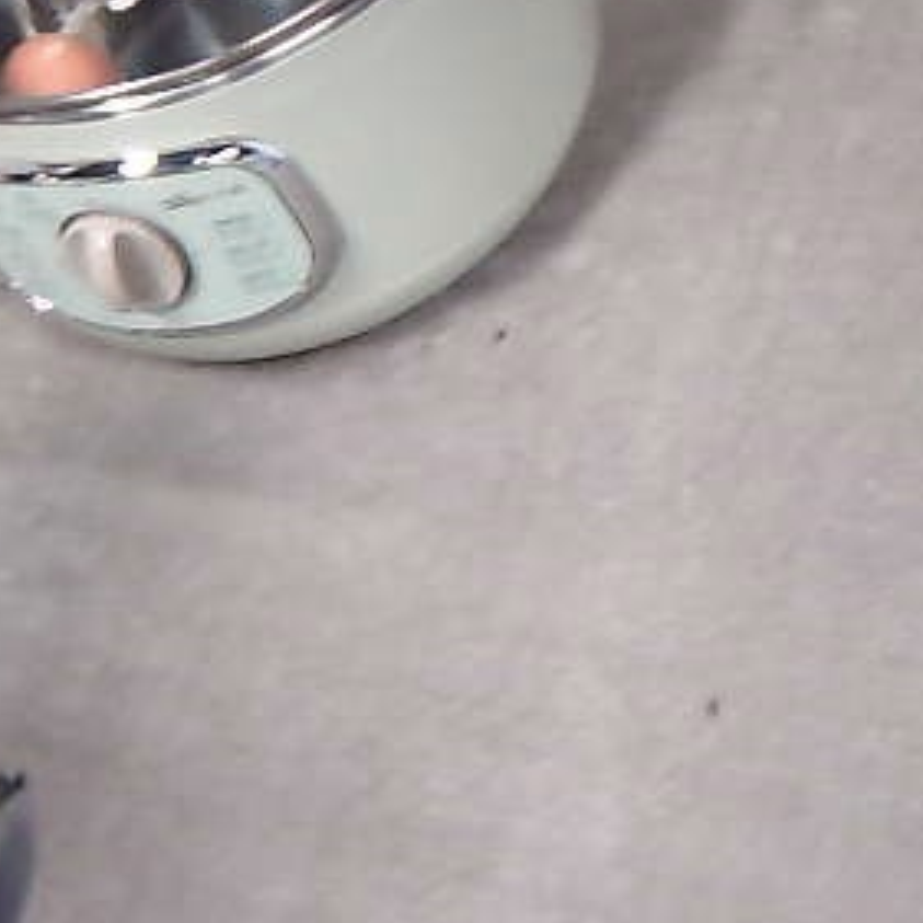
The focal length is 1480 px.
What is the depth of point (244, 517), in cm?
50.7
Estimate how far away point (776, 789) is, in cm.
41.8
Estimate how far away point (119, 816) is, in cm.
46.0
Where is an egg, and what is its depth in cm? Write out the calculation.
Location: (57, 64)
Opposite edges: (8, 65), (110, 65)
Apparent size = 110 − 8 = 102 px
True size ≈ 3.6 cm
Distance from the camera = focal length × true size ÷ apparent size = 1480 × 3.6 ÷ 102 = 52.2 cm
